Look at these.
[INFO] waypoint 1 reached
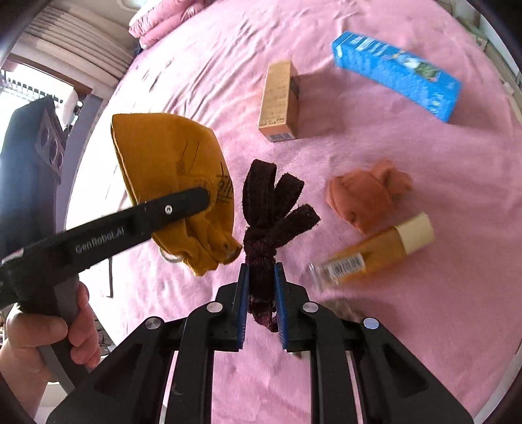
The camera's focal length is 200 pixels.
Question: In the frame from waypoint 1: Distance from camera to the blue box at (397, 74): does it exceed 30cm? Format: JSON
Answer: {"estimate": false}

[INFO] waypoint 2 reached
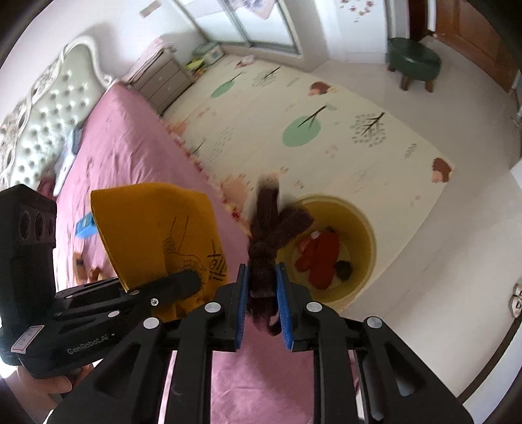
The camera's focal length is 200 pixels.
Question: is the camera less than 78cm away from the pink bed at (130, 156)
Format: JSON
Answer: {"estimate": true}

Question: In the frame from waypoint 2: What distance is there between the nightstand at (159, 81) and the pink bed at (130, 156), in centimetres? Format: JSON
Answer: {"estimate_cm": 125.1}

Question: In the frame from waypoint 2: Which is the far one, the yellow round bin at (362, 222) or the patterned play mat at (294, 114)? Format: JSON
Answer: {"estimate": "patterned play mat"}

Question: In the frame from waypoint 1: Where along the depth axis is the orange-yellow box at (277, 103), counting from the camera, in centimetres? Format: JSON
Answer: {"estimate_cm": 20.9}

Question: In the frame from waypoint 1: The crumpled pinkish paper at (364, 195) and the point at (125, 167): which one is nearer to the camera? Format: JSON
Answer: {"estimate": "point at (125, 167)"}

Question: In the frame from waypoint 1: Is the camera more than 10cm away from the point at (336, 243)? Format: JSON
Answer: {"estimate": true}

